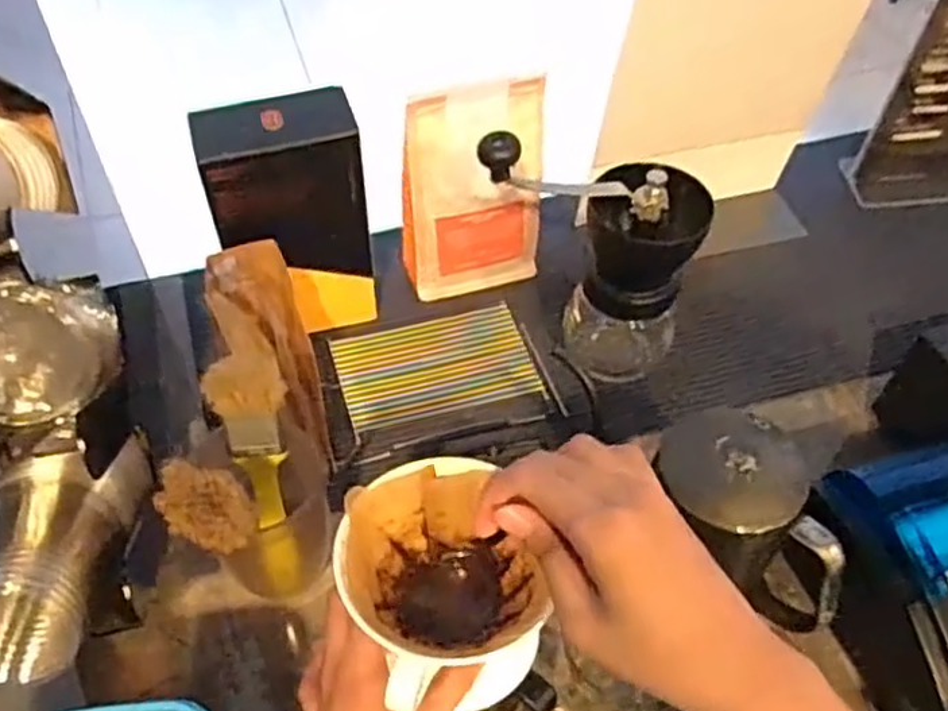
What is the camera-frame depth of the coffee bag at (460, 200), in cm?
69.9
